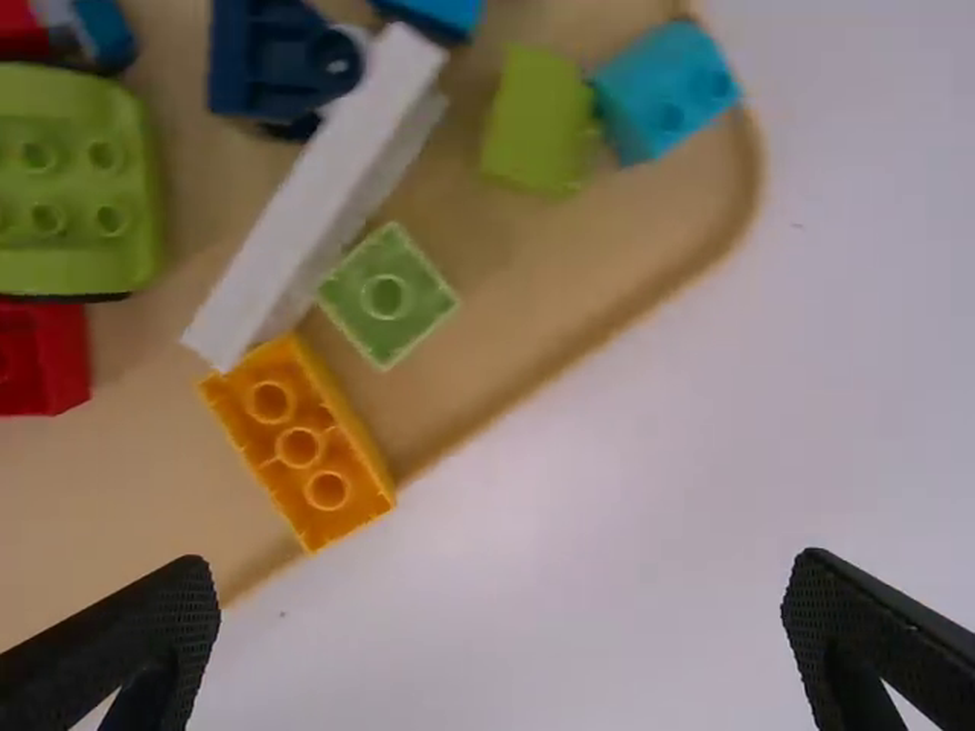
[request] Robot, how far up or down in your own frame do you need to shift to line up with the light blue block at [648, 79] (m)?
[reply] 0.073 m up
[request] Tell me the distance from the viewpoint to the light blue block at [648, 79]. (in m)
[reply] 0.167 m
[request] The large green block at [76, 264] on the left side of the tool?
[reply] Yes
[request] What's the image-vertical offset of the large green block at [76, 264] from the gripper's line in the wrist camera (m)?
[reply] 0.029 m up
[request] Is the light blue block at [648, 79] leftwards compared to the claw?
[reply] No
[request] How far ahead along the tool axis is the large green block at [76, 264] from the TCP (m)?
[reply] 0.085 m
